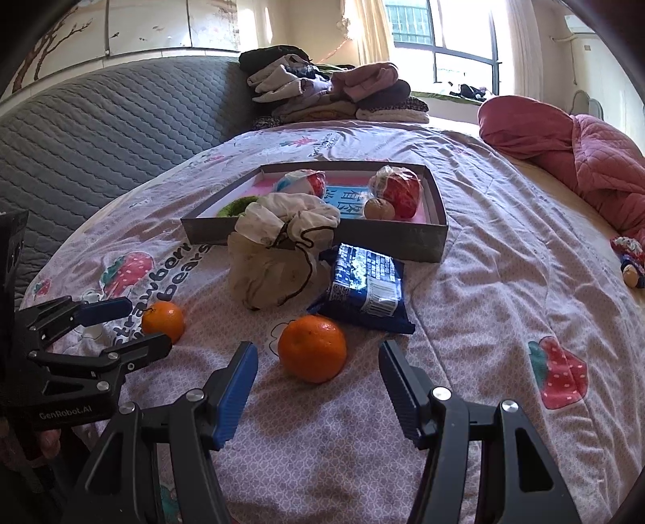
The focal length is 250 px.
Report the depth value at the blue snack packet at (364, 282).
a. 0.156 metres
b. 0.105 metres
Answer: a.
Which one is farther, camera-wise: the spot at (120, 268) or the cream drawstring bag at (274, 258)?
a. the cream drawstring bag at (274, 258)
b. the spot at (120, 268)
Answer: b.
What's the z-distance of the spot at (422, 180) from the camera?
a. 0.353 metres
b. 0.234 metres
Answer: a.
What is the depth separation between the spot at (374, 151) and the spot at (332, 97), the farther of the two?
a. 0.583 metres
b. 0.319 metres
Answer: a.
Camera-to-spot at (456, 101) range?
a. 3.019 metres
b. 1.877 metres
c. 0.725 metres
d. 1.167 metres
Answer: b.
Tell me the distance between the camera and the spot at (234, 472).
a. 0.148 metres
b. 0.060 metres
c. 0.095 metres
d. 0.039 metres
Answer: c.
